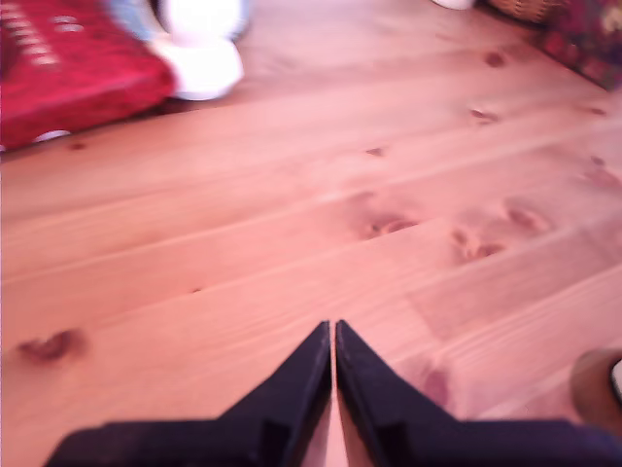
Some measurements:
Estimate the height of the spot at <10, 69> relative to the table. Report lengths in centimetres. It's 5 cm up.
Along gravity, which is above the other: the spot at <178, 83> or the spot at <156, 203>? It's the spot at <178, 83>.
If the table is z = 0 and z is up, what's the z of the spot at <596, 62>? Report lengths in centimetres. Its height is 2 cm.
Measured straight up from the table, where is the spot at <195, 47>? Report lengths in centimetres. Its height is 5 cm.
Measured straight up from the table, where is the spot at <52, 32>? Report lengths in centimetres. It's 5 cm up.
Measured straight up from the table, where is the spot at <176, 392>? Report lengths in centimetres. Its height is 0 cm.
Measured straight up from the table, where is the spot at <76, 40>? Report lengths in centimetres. It's 5 cm up.
